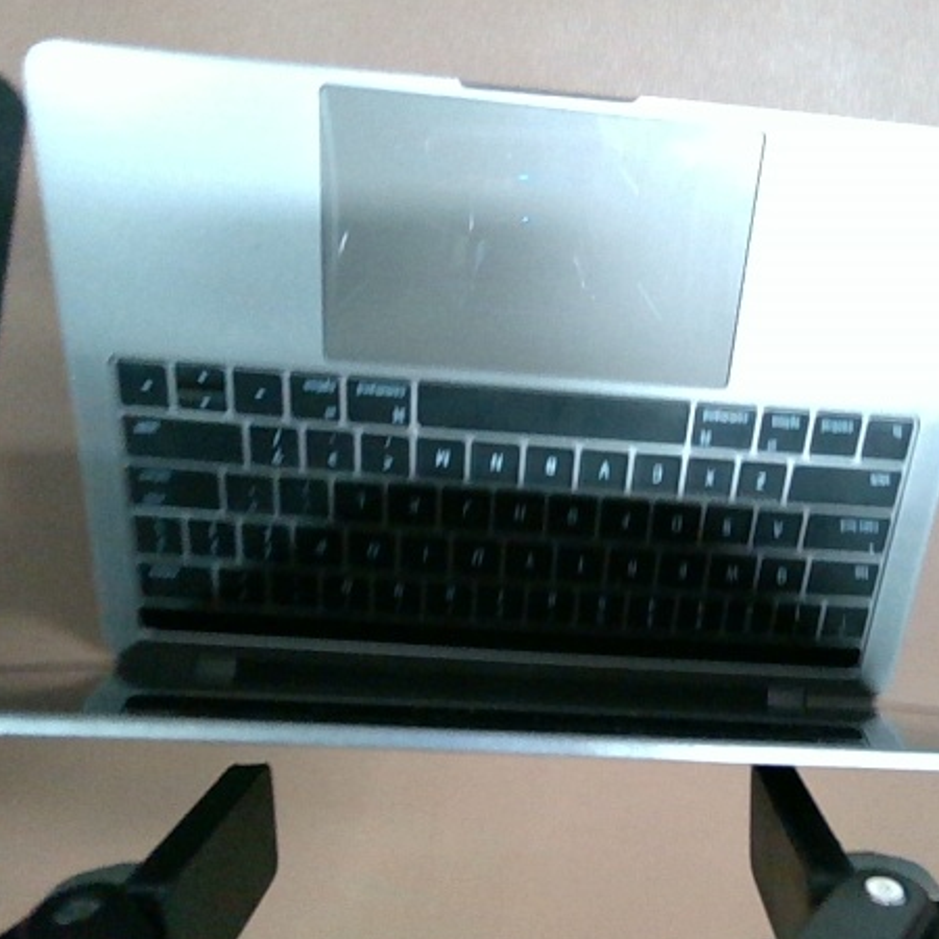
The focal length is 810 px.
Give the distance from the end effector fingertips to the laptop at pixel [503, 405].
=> 139 mm
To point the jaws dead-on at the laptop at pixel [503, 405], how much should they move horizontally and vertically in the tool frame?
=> left by 11 mm, then up by 75 mm
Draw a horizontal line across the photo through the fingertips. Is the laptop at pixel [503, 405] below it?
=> no
